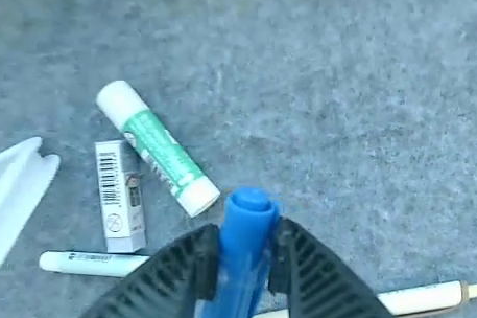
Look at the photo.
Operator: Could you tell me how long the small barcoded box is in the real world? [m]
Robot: 0.060
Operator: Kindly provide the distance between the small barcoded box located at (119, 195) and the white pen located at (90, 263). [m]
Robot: 0.048
